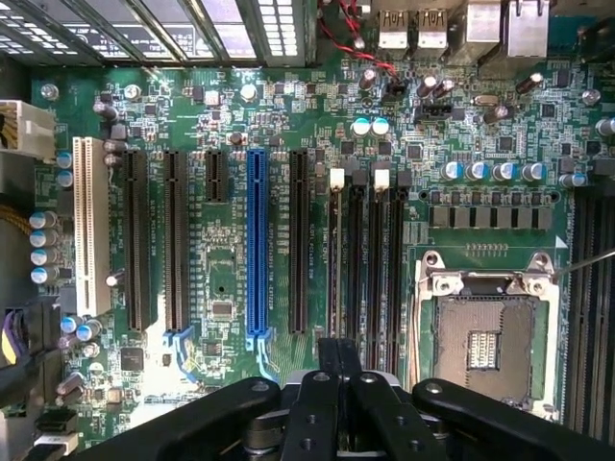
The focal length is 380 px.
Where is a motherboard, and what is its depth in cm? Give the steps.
Position in the image: (248, 215)
Opposite edges: (33, 260), (572, 233)
Size in pixels = sqrt((572 - 33)^2 + (260 - 233)^2) = 540 px
Real size: about 27.1 cm
Depth = focal length * real size / size in pixels = 380 * 27.1 / 540 = 19.1 cm
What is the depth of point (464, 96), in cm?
18.7
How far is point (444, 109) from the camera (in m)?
0.179
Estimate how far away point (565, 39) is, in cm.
18.0
